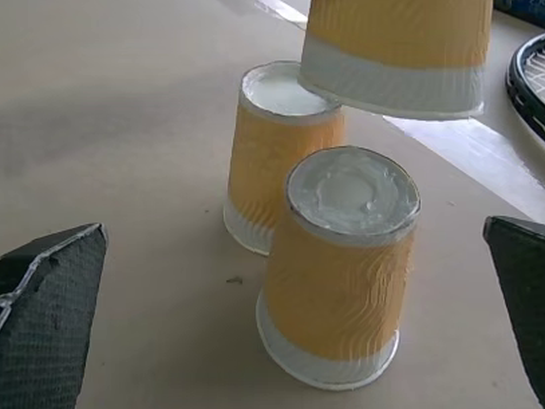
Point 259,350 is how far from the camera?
Point 259,350 sits about 24.6 cm away.

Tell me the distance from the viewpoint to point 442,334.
That's 25.8 cm.

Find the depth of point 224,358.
About 24.2 cm.

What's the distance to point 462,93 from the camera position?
Close to 21.1 cm.

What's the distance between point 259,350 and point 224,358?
Around 1.6 cm.

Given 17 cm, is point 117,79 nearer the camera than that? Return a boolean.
False

